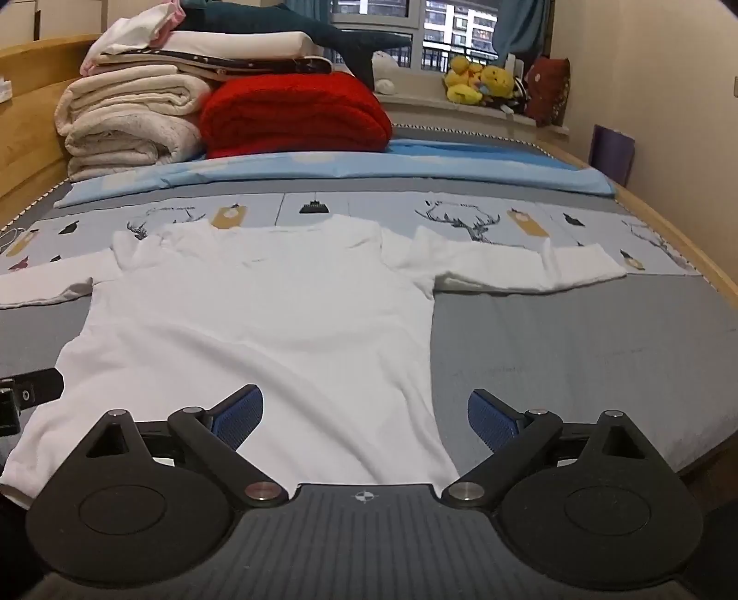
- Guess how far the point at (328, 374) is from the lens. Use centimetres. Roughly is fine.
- 33 cm
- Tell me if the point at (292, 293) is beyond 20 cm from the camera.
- yes
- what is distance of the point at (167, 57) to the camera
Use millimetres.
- 724 mm
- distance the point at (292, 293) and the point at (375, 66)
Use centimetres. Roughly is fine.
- 127 cm
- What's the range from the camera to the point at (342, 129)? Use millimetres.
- 896 mm
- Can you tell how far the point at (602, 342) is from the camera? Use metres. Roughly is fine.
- 0.39 m
